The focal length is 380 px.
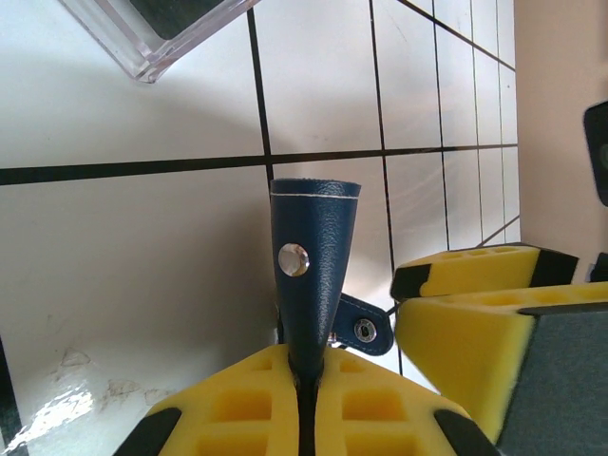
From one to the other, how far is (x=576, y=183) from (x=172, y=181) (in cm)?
59.3

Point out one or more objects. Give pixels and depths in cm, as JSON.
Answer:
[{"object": "wallet", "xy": [312, 266], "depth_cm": 7.3}]

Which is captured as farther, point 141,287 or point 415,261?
point 415,261

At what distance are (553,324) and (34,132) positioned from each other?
0.452ft

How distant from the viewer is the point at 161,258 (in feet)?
0.399

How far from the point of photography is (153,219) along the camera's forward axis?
0.119m

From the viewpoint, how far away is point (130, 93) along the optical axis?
0.113 m

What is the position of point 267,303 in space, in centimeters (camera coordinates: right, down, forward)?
(-1.5, 3.1, 15.8)

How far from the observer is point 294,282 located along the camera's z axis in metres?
0.074

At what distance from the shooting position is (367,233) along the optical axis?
0.218 m

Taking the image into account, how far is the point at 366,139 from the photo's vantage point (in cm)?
21.7

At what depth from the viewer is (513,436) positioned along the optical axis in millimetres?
95

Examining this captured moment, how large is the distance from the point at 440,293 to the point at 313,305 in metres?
0.112

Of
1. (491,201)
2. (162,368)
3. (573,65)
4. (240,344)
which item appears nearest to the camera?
(162,368)

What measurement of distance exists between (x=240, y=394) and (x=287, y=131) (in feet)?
0.396

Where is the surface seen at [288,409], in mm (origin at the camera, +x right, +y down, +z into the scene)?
(-2, 31, 64)

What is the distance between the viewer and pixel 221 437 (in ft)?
0.192

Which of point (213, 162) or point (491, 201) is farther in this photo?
point (491, 201)
